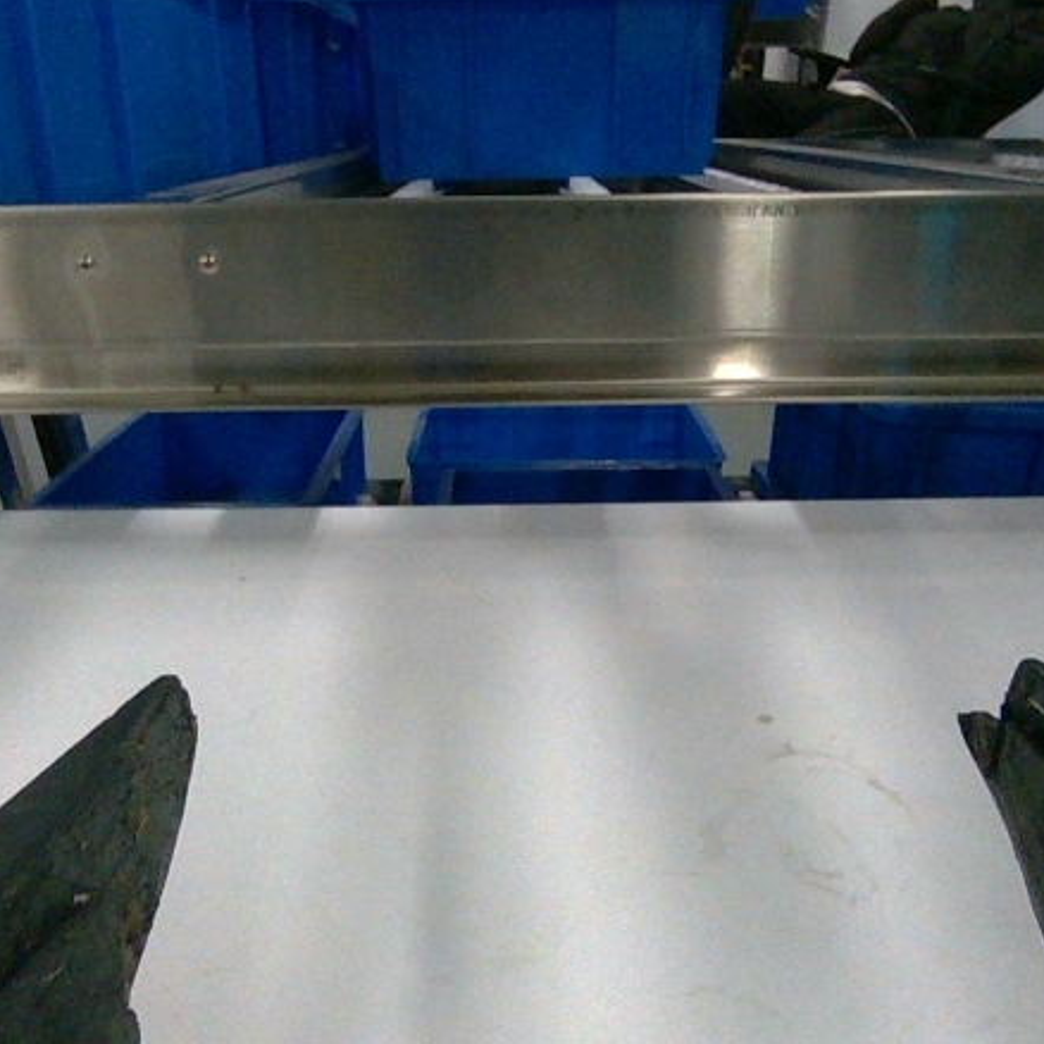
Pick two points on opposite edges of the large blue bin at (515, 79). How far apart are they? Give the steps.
True size ~ 31.7 cm
Endpoints: (370, 83), (718, 74)
Size in the image = sqrt((718 - 370)**2 + (83 - 74)**2) = 348 px
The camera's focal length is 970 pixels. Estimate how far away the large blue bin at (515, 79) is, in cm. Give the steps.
Depth = focal length * true size / size in the image = 970 * 31.7 / 348 = 88.4 cm
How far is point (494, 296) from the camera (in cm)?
45.1
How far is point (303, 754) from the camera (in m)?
0.387
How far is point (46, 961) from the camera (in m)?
0.073
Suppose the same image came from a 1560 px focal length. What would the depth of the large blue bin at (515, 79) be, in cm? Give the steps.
Depth = focal length * true size / size in the image = 1560 * 31.7 / 348 = 142.1 cm
